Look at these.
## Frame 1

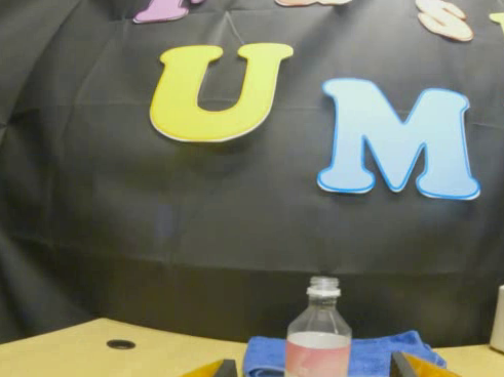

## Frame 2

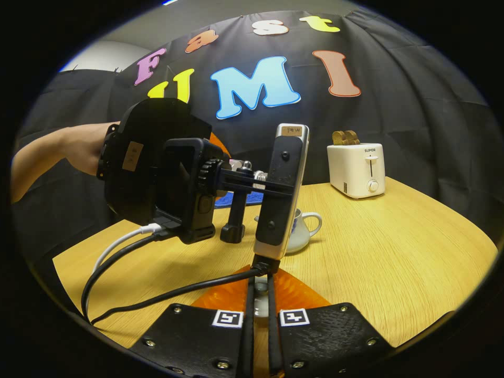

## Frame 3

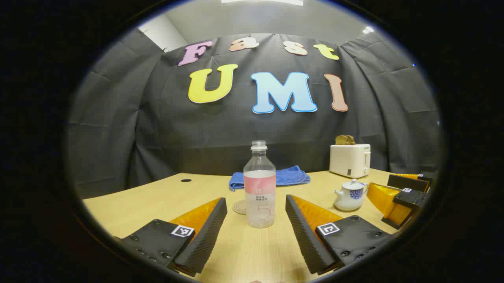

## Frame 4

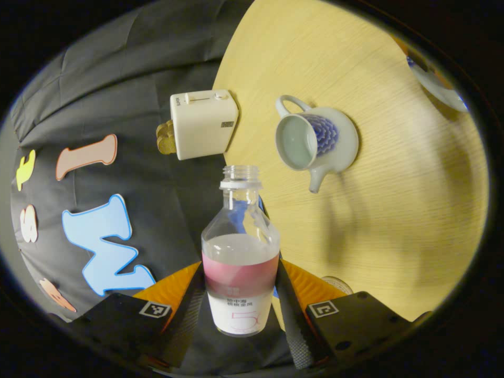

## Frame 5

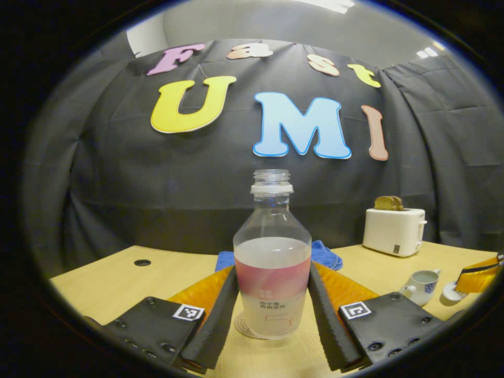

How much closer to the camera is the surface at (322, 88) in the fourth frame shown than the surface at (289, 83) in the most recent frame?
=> 42.6 centimeters
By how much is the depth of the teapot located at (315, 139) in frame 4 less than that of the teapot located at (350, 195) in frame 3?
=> 6.5 centimeters
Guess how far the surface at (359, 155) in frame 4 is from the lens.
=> approximately 15.3 centimeters
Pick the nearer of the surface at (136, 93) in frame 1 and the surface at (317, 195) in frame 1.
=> the surface at (317, 195) in frame 1
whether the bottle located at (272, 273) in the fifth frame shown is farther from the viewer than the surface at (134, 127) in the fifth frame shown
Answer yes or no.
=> no
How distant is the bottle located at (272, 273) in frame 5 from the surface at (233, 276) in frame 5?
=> approximately 3.8 centimeters
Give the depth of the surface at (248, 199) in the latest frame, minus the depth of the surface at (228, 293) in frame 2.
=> 44.5 centimeters
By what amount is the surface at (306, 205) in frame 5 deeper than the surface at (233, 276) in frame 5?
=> approximately 43.1 centimeters
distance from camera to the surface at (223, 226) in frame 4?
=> approximately 11.1 centimeters
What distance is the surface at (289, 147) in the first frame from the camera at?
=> approximately 70.2 centimeters
